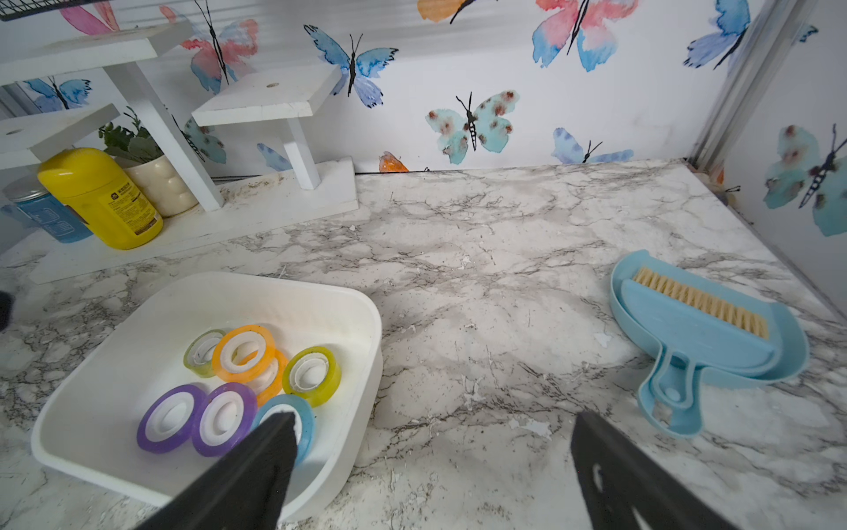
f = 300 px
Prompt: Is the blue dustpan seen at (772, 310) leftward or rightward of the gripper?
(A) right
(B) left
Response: (A)

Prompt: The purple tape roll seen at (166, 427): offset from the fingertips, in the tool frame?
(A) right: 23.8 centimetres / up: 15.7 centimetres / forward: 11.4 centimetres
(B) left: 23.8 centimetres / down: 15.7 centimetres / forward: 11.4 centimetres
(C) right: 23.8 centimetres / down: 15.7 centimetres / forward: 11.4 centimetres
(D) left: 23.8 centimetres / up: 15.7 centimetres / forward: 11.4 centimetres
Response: (B)

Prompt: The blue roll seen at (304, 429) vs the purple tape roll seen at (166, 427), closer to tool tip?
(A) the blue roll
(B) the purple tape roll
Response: (A)

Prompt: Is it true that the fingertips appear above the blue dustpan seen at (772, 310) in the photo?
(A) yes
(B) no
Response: (B)

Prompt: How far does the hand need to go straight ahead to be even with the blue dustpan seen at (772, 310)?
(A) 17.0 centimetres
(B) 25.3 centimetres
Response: (A)

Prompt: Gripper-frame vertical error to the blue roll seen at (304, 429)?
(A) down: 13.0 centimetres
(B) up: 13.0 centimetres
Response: (A)

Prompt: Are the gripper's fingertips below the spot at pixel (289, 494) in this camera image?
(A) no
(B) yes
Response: (A)

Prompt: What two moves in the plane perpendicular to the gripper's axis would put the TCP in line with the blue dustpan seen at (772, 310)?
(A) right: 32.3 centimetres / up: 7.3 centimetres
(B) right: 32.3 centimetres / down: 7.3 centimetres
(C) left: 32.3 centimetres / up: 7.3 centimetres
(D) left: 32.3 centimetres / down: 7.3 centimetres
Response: (B)

